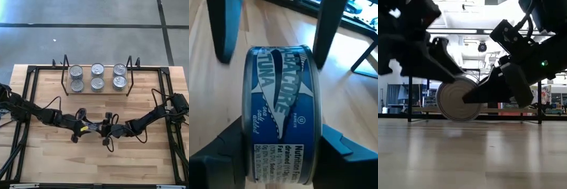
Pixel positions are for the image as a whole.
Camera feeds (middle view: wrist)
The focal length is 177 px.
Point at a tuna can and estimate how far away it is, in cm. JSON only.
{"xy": [282, 137], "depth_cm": 7.5}
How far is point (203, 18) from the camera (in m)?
0.28
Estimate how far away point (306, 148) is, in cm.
7.5
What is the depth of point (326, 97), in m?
0.25
